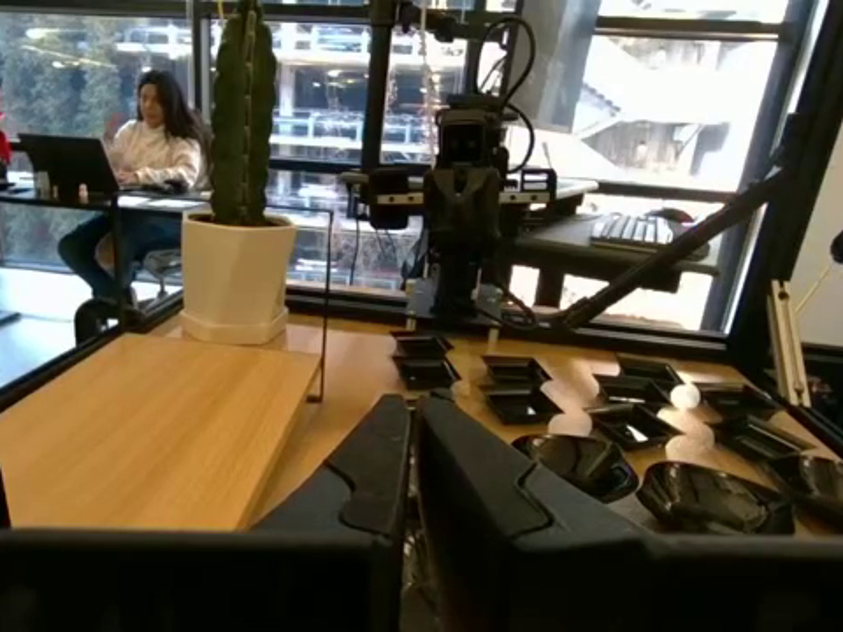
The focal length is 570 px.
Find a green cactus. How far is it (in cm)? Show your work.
Location: (246, 60)
Endpoints: (214, 110), (271, 115)
Size in the image = √((271 - 214)² + (115 - 110)²) = 57 px
Real size ≈ 6.2 cm
Distance = focal length × real size / size in the image = 570 × 6.2 / 57 = 62.0 cm
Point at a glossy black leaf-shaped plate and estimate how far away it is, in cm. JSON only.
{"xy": [626, 422], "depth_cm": 53.7}
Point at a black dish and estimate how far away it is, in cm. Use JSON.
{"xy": [703, 501], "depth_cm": 41.0}
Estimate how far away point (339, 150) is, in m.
3.203
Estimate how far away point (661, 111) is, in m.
2.955
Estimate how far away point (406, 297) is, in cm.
82.9
